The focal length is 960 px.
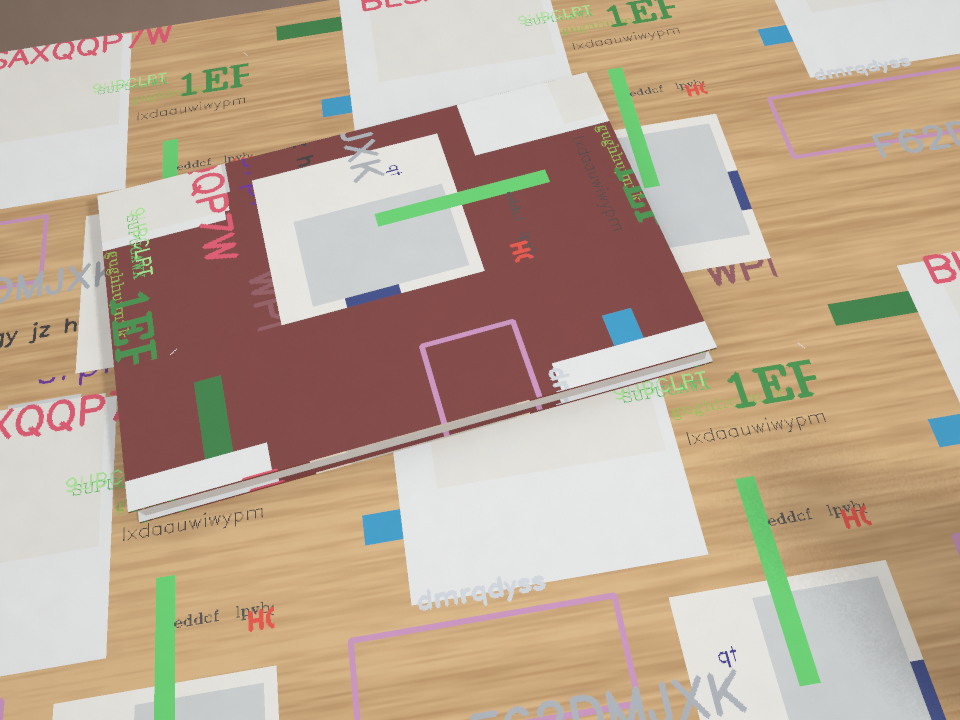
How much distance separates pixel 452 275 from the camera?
0.994ft

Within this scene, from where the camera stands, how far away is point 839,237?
0.312 meters

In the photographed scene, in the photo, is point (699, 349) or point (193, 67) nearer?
point (699, 349)

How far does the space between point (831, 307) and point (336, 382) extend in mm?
155

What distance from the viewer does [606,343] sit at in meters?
0.287

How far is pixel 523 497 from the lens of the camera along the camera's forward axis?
27.5 cm

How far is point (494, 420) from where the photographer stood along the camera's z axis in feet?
0.939

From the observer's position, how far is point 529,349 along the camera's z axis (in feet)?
0.944

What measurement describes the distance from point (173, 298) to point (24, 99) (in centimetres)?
12.8

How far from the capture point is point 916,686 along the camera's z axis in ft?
0.796

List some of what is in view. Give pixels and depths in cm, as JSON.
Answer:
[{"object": "book", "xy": [383, 294], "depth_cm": 30.1}]

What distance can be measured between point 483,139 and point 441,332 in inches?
3.09

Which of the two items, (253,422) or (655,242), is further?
(655,242)

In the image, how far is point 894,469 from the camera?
0.891ft

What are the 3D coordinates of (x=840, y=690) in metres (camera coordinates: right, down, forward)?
(0.092, 0.084, 0.243)

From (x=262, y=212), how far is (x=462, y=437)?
10.5 cm

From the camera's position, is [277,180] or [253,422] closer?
[253,422]

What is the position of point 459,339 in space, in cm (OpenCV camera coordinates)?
(-0.6, -0.6, 29.1)
